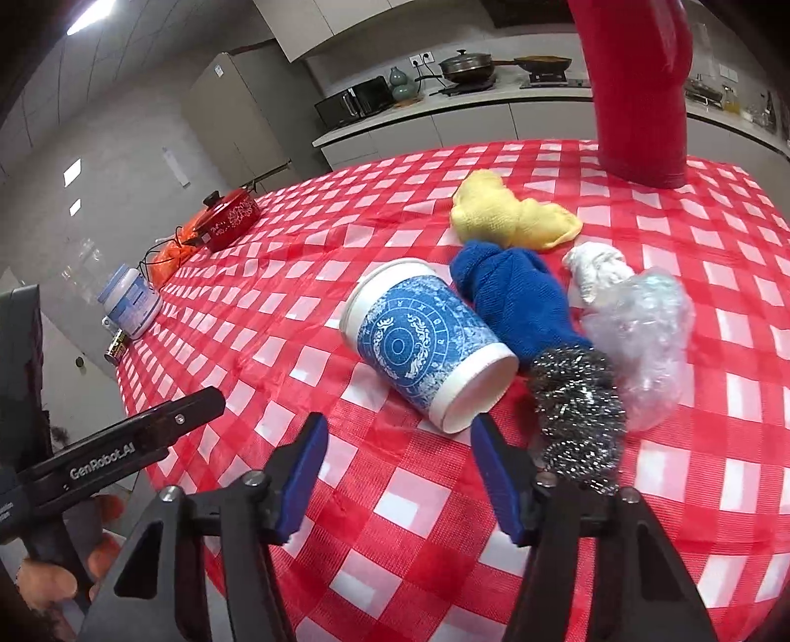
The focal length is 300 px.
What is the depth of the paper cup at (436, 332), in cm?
15.3
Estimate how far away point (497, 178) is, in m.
0.230
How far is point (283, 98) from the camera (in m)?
1.562
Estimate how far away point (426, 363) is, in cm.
13.7
